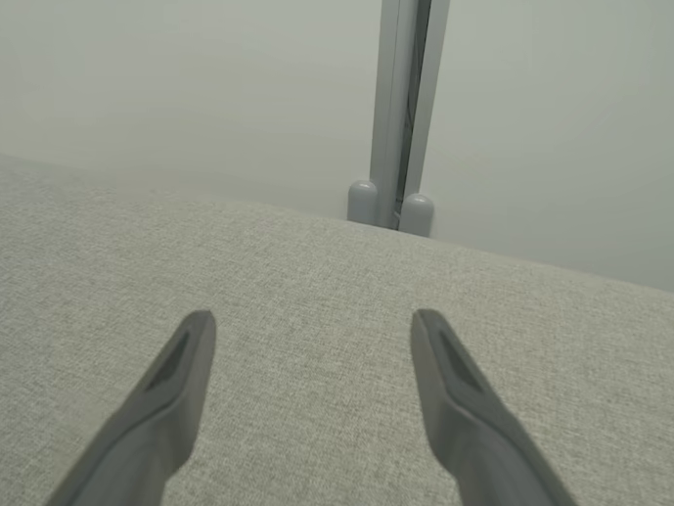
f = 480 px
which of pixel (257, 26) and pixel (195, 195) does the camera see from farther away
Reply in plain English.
When pixel (257, 26) and pixel (195, 195) are compared by camera distance, the farther is pixel (257, 26).
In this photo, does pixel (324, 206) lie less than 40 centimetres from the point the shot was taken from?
no
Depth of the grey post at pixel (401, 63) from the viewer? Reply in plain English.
The range from the camera to the grey post at pixel (401, 63) is 55.1 centimetres.
